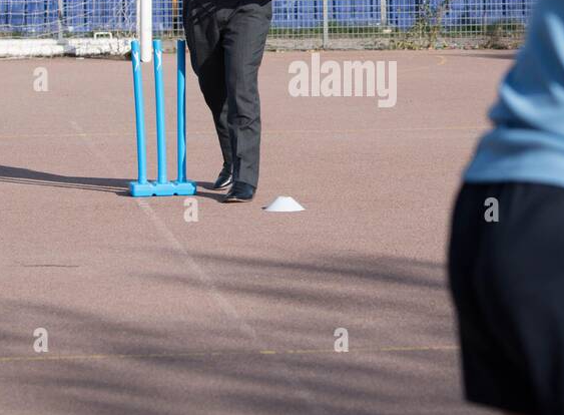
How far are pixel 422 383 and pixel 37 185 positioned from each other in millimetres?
5513

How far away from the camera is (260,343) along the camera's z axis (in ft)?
21.3

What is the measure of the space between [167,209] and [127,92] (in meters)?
7.98

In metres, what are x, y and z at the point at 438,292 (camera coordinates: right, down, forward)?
(0.68, 0.37, 7.42)

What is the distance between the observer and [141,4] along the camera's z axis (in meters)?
21.4

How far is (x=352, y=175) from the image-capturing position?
11.2 m

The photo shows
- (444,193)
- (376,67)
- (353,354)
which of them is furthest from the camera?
(376,67)

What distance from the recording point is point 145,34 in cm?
2128

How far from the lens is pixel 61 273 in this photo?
799 cm

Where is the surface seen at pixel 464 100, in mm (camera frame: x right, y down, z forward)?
(1785, -1044, 16510)

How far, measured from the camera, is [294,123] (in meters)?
14.5

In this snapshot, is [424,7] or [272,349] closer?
[272,349]

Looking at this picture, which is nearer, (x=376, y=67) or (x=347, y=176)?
(x=347, y=176)

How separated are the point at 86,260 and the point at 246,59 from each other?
2.07 meters

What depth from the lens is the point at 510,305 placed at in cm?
259

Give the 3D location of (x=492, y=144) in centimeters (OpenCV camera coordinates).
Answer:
(34, -10, 272)

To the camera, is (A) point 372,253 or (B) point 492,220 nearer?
(B) point 492,220

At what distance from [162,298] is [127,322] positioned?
0.47m

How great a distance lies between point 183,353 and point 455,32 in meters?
18.7

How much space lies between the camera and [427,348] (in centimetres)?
637

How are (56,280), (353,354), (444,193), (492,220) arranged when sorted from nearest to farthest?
1. (492,220)
2. (353,354)
3. (56,280)
4. (444,193)

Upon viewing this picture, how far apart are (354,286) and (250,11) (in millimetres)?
2815

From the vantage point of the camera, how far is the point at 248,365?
6140 mm
